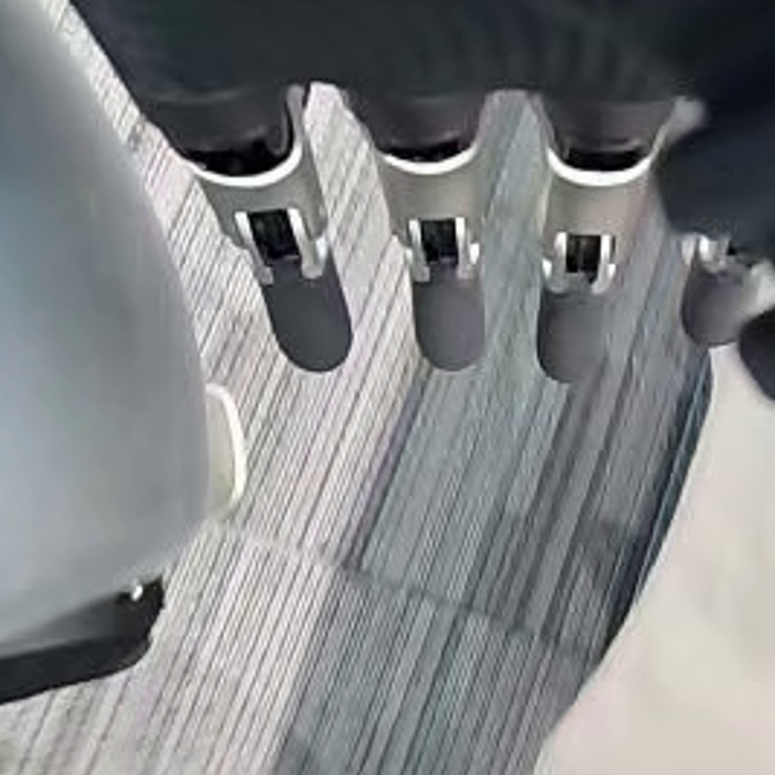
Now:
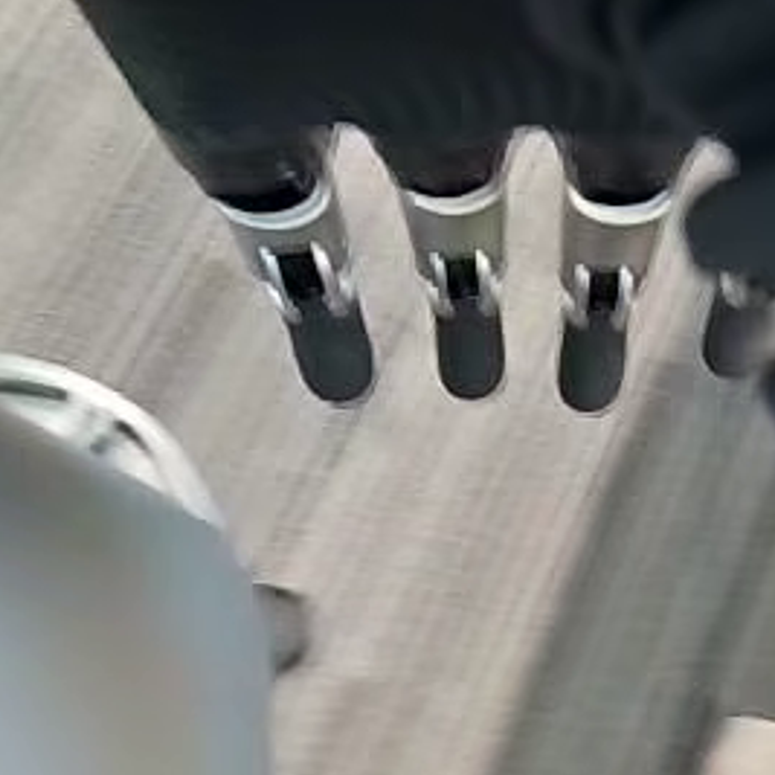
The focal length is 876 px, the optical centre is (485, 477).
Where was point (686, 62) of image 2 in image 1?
on the gripper
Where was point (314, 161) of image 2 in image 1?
on the gripper
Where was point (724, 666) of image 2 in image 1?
hidden
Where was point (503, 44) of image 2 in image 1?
on the gripper
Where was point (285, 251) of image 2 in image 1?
on the gripper
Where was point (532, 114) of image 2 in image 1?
on the gripper
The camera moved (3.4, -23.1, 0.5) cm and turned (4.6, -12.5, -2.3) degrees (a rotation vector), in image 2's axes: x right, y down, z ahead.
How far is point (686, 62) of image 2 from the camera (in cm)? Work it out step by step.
In image 1: it moves with the camera, so can't triangulate
Estimated depth ≈ 6.2 cm
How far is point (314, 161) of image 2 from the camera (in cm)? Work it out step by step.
In image 1: it moves with the camera, so can't triangulate
Estimated depth ≈ 12.3 cm
